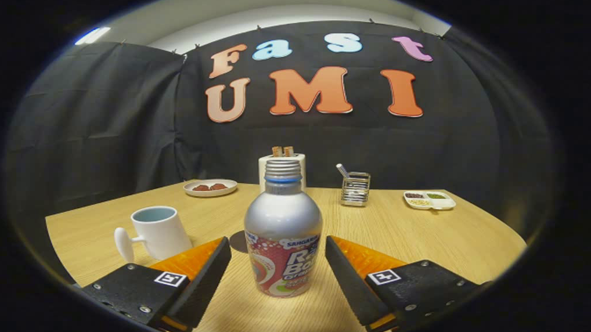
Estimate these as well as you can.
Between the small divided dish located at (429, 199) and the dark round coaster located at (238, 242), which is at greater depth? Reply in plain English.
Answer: In terms of distance to the camera, between the small divided dish located at (429, 199) and the dark round coaster located at (238, 242) the larger belongs to the small divided dish.
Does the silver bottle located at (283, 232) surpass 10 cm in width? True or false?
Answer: False
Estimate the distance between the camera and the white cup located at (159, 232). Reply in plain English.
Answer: The image puts the white cup located at (159, 232) at a depth of 21.5 cm.
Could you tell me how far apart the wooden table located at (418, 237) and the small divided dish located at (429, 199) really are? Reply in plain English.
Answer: Measured in 3D, the distance from the wooden table located at (418, 237) to the small divided dish located at (429, 199) is 26.3 cm.
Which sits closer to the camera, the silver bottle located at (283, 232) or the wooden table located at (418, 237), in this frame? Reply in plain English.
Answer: From the camera's viewpoint, the closer of the silver bottle located at (283, 232) and the wooden table located at (418, 237) is the silver bottle.
